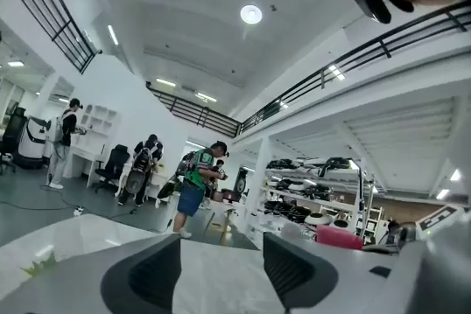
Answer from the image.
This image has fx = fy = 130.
how long is the cloth located at (191, 196) actually, not in the image
(in feet)
1.5

From this photo, how wide is the cloth located at (191, 196) in feet?
1.0

